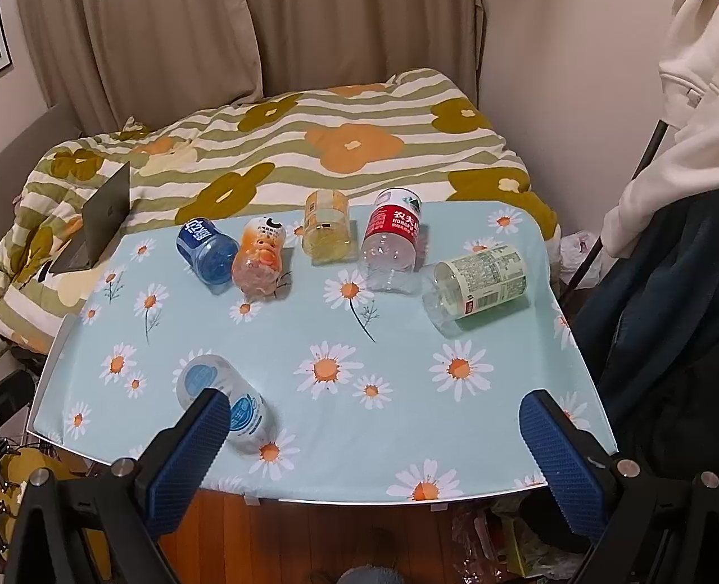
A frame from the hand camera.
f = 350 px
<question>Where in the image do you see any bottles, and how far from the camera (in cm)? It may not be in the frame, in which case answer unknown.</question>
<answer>x=392, y=241, 37 cm</answer>
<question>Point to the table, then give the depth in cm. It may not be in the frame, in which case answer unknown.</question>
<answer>x=484, y=417, 29 cm</answer>
